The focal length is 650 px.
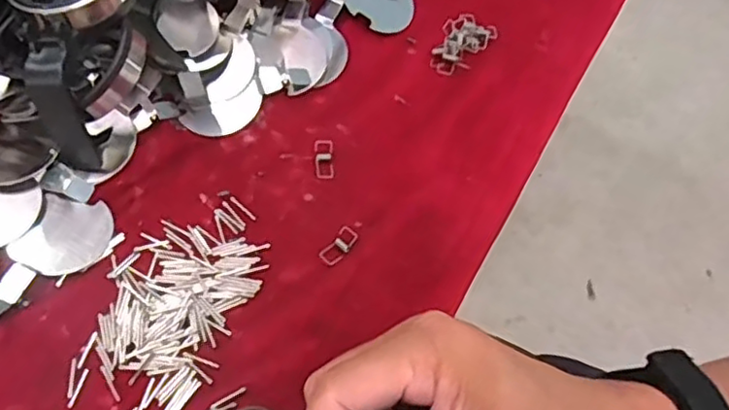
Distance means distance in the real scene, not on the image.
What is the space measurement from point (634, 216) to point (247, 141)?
107.8 cm

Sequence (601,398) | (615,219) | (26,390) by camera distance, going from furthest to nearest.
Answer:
1. (615,219)
2. (26,390)
3. (601,398)

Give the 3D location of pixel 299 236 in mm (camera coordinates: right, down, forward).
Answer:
(-38, 18, 373)

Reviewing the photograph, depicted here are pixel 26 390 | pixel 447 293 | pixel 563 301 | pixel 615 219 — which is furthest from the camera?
pixel 615 219

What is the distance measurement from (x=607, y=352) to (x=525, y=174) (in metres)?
0.746

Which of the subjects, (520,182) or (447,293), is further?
(520,182)

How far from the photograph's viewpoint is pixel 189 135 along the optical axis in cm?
39.7

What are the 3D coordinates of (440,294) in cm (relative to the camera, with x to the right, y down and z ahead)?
(4.1, 4.9, 36.1)

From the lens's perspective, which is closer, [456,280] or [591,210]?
[456,280]

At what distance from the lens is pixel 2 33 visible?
0.365 meters

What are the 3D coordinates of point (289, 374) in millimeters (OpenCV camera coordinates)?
(-39, 87, 333)

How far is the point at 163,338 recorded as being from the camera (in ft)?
1.093

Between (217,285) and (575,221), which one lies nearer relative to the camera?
(217,285)

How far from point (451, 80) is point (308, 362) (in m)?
0.217

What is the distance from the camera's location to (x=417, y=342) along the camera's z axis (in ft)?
0.796

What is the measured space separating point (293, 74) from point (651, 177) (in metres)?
1.109

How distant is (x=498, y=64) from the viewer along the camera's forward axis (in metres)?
0.455

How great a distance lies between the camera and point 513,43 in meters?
0.465

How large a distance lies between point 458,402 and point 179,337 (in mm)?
162

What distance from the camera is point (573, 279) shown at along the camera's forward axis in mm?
1196

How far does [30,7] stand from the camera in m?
0.336

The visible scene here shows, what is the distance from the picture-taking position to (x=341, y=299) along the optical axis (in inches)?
14.05

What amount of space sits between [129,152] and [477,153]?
0.217m
